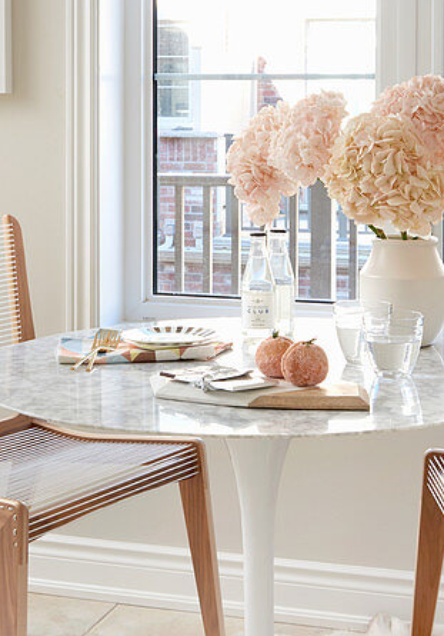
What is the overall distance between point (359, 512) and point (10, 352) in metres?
0.95

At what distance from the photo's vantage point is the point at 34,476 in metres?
2.22

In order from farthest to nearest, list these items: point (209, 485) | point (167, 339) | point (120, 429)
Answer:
1. point (209, 485)
2. point (167, 339)
3. point (120, 429)

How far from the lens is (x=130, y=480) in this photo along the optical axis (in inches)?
87.2

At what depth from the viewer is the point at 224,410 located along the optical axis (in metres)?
1.74

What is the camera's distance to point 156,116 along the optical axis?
2873 mm

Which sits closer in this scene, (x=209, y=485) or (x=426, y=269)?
(x=426, y=269)

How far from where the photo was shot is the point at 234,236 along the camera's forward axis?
287 centimetres

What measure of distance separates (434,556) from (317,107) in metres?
0.87

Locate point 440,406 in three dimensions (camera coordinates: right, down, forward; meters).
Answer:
(0.32, 0.13, 1.76)

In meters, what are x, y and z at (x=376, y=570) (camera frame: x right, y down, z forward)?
(0.34, 0.55, 2.72)

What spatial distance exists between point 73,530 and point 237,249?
0.76 meters

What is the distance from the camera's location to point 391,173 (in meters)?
1.94

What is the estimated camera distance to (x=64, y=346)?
2.11 metres

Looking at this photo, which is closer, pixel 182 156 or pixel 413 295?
pixel 413 295

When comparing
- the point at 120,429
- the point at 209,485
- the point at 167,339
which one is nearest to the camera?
the point at 120,429

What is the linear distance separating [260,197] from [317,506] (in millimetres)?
874

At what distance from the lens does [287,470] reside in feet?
8.99

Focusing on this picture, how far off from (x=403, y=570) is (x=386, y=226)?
3.05 ft

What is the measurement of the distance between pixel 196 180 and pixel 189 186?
0.02 m

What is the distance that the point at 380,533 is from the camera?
2.71 m

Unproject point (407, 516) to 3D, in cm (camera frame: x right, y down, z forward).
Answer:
(41, 43, 268)

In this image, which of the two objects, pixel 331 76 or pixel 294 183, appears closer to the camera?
pixel 294 183
